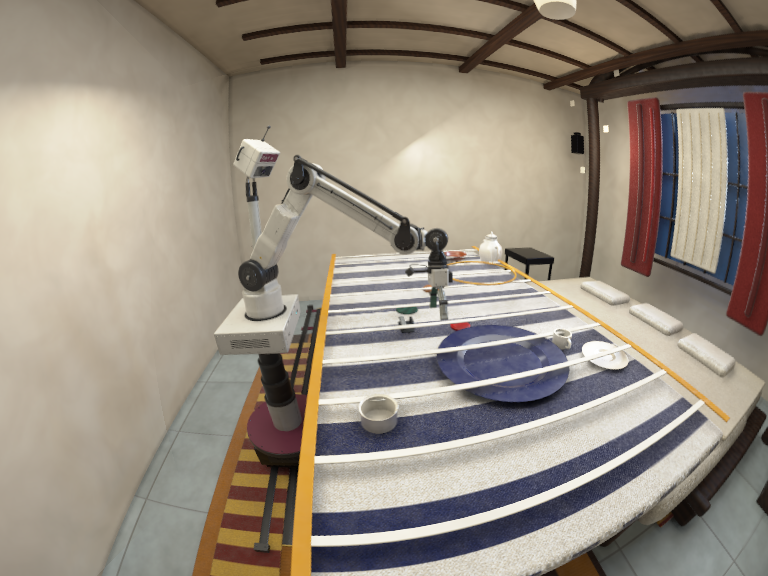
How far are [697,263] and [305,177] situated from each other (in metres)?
3.15

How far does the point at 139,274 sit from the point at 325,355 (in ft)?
4.80

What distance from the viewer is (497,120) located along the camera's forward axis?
323.9 cm

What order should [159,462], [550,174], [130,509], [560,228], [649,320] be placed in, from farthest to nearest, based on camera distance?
[560,228], [550,174], [649,320], [159,462], [130,509]

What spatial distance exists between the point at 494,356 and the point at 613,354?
52.8 centimetres

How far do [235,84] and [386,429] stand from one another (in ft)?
12.84

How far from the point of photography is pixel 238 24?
1.59 meters

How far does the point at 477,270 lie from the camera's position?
206.7cm

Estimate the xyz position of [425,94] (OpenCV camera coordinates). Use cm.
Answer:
(50.3, -234.3, 305.1)

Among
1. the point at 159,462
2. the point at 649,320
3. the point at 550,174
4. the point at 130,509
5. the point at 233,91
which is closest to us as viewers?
the point at 130,509

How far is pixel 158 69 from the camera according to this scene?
1.33 m

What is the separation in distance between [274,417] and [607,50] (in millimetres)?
4151

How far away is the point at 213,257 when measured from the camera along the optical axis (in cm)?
267.3

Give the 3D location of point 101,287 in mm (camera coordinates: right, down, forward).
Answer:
(-1550, -3, 1107)

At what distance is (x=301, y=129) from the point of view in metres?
3.04

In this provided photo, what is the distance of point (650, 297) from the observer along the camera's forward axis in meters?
2.67

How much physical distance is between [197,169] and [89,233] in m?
1.51

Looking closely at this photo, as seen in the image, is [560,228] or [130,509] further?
[560,228]

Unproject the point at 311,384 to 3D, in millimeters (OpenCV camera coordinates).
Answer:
(-222, 296, 861)

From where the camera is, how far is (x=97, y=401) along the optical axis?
3.108 ft

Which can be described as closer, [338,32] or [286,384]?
[286,384]

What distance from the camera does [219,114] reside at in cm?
258.3

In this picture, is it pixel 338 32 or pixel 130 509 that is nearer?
pixel 130 509
